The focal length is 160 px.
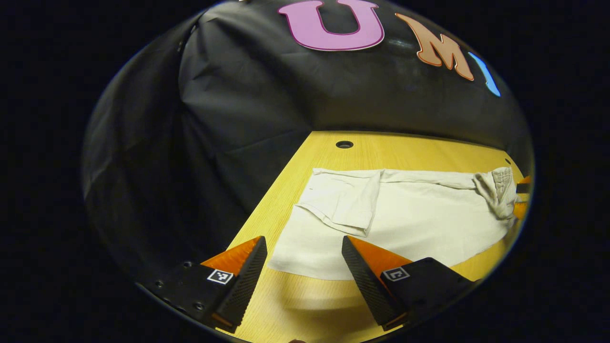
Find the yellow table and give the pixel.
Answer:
(305, 305)

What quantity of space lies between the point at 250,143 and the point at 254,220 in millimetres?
421

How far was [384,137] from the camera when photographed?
47.7 centimetres

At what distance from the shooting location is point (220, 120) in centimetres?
47.5

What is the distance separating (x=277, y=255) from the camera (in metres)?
0.171

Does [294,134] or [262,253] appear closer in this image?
[262,253]

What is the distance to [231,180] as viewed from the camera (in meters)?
0.627

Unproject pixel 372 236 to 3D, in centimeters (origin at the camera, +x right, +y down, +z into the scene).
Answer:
(9.0, 9.4, 17.2)

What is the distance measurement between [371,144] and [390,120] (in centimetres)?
14.2

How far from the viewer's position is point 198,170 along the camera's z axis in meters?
0.493

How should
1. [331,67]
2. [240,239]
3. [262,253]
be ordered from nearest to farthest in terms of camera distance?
[262,253]
[240,239]
[331,67]

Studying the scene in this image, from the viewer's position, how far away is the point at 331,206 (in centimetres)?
24.1

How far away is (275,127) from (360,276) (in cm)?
56.2

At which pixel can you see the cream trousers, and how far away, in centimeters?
(419, 219), 17.2 centimeters

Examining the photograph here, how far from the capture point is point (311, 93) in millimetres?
436

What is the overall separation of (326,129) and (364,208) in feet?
1.367

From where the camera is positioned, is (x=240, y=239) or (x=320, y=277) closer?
(x=320, y=277)

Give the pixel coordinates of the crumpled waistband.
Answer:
[497,188]

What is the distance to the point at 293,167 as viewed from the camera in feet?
1.307

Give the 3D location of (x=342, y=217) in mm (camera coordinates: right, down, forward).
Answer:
(56, 74, 212)
